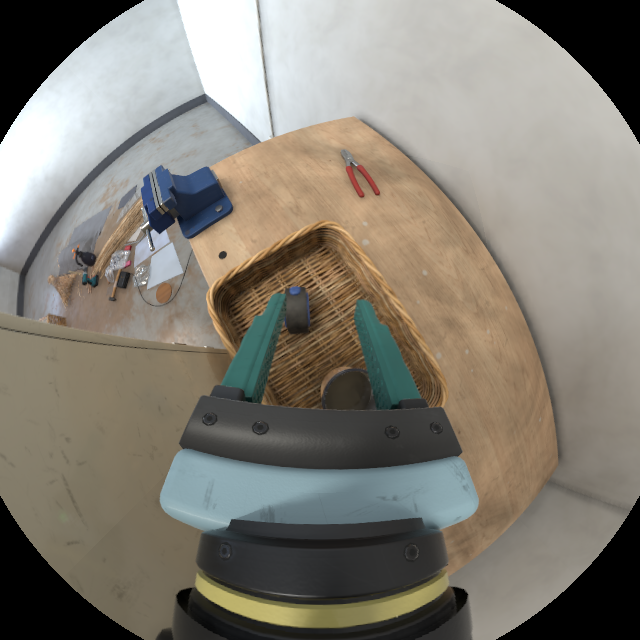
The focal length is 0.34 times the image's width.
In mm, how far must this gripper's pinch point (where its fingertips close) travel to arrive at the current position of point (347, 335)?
216

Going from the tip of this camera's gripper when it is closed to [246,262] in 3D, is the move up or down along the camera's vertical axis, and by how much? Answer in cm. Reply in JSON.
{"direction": "up", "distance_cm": 7.6}

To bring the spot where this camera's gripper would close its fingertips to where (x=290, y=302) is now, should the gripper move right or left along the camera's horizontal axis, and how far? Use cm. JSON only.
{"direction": "left", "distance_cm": 4.2}

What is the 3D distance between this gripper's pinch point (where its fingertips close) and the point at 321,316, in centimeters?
21.2

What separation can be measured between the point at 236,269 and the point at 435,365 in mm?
332

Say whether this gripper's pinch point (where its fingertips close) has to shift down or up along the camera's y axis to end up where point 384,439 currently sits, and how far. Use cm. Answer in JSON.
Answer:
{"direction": "down", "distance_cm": 4.3}

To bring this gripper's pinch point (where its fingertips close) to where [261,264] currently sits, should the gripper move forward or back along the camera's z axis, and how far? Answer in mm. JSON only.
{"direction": "forward", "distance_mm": 169}

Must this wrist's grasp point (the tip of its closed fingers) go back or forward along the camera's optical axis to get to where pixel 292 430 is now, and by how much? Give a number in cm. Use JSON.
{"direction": "back", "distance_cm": 11.4}

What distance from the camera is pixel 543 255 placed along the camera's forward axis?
29.5 cm

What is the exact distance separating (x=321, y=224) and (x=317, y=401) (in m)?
0.292

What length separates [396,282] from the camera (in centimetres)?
40.7

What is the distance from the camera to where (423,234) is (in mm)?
430

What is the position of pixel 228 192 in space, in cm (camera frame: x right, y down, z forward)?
(-21.6, -30.1, 42.9)

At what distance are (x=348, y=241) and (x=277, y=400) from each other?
11.25 inches

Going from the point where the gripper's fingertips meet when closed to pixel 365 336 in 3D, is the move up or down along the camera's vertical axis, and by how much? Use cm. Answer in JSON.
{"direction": "down", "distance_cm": 2.0}

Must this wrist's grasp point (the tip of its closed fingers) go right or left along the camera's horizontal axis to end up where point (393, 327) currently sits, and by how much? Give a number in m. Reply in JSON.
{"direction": "right", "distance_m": 0.128}

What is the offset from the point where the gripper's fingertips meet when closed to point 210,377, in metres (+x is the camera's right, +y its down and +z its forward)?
(-0.152, 0.090, 0.104)

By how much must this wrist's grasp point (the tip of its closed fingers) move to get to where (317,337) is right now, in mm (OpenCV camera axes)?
(-5, 40, 206)

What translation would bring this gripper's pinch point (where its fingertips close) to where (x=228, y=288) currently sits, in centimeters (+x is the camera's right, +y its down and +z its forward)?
(-15.1, -4.1, 17.0)

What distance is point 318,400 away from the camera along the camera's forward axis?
1.169 ft
